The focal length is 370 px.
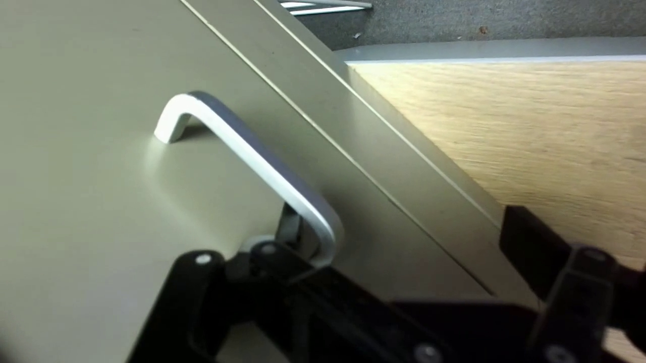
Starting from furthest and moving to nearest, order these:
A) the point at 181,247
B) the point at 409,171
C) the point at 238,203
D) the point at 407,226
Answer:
the point at 409,171 → the point at 407,226 → the point at 238,203 → the point at 181,247

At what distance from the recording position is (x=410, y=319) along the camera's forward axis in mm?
78

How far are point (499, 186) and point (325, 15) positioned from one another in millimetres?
1132

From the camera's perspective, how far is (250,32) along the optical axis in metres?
0.276

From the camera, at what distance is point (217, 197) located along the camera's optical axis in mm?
154

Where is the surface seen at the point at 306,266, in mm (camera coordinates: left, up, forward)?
(5, -25, 106)

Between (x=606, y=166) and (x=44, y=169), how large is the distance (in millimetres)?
348

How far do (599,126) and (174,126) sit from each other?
29.7cm

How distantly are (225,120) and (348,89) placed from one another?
18.7 centimetres

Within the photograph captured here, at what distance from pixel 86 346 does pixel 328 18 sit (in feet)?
4.380

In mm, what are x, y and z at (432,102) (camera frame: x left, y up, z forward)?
(-94, 70, 328)

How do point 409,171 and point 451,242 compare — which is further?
point 409,171

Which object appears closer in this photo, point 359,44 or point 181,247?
point 181,247

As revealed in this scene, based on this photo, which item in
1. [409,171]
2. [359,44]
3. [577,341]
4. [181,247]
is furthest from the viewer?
[359,44]

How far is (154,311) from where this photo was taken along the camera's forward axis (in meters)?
0.088

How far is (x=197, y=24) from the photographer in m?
0.241

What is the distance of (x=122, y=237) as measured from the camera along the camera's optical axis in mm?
121

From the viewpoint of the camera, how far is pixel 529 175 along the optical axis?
1.022 feet

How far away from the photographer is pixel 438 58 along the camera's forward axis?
1.052 ft

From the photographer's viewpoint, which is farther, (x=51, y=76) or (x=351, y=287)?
(x=51, y=76)

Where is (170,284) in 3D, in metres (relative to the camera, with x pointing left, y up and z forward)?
(0.041, -0.027, 0.098)

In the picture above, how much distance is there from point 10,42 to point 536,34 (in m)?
1.197

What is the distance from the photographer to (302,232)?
0.146m
